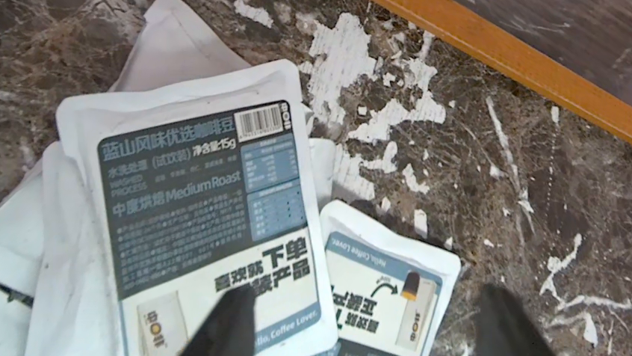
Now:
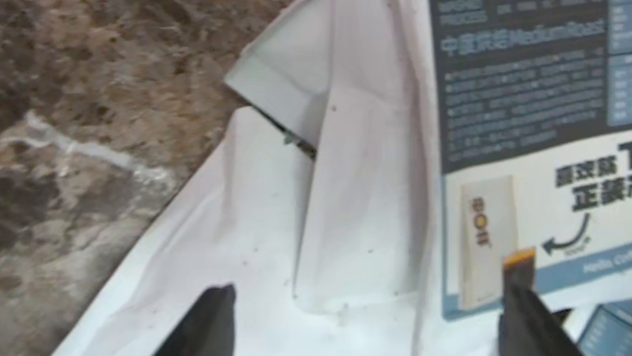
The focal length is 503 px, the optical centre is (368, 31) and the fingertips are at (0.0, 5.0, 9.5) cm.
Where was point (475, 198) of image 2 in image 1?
[149, 312]
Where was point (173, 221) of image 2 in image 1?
out of view
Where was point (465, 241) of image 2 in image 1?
[144, 346]
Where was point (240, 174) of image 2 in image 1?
out of view
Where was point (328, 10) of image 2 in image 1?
[39, 193]
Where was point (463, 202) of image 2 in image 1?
[139, 317]
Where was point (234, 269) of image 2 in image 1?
out of view
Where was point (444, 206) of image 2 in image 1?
[123, 323]
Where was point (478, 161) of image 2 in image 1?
[148, 285]
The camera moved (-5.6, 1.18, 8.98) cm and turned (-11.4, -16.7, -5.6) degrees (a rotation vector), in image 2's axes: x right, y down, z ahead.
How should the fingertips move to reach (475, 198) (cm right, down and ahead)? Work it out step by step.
Same point in image 1: (149, 312)
Lens distortion: small
Corrected for the turn = (149, 312) rotated by (11.4, 16.7, 5.6) degrees = (300, 164)
Disparity in x = 300 - 475 = -175 px
Pixels from centre = 300 - 368 = -68 px
Depth = (focal length × move right - pixels from centre × move ahead) / disparity = (503 × (-5.6) - (-68) × 8.98) / (-175) = (-2816.8 - (-610.64)) / (-175) = -2206.16 / (-175) = 12.6 cm
Right of the camera ≈ 2.7 cm
Down from the camera ≈ 3.9 cm
From the fingertips = (right, down, depth) - fingertips = (2.7, 3.9, 12.6) - (0.0, 5.0, 9.5) = (2.7, -1.1, 3.1) cm
If I closed now, would that point be between the fingertips? no
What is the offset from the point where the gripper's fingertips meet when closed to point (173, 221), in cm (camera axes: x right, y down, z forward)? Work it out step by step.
Same point in image 1: out of view, so can't triangulate
Depth ≈ 14.2 cm
Right of the camera ≈ -5.5 cm
Down from the camera ≈ 5.0 cm
From the fingertips = (right, down, depth) - fingertips = (-5.5, 5.0, 14.2) - (0.0, 5.0, 9.5) = (-5.5, 0.0, 4.7) cm
If I closed now, would that point be between the fingertips? no
